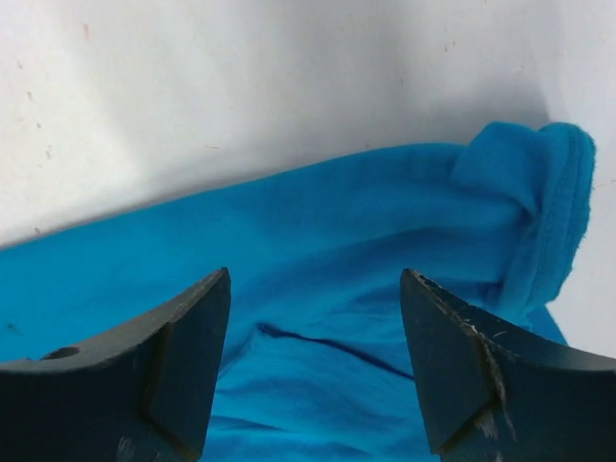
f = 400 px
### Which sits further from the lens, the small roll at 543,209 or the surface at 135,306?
That's the surface at 135,306.

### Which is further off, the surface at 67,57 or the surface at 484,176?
The surface at 67,57 is farther.

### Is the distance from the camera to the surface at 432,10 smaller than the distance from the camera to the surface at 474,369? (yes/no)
no

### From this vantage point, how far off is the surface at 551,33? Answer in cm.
Somewhere near 15.9 cm.

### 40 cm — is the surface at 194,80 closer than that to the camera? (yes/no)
yes

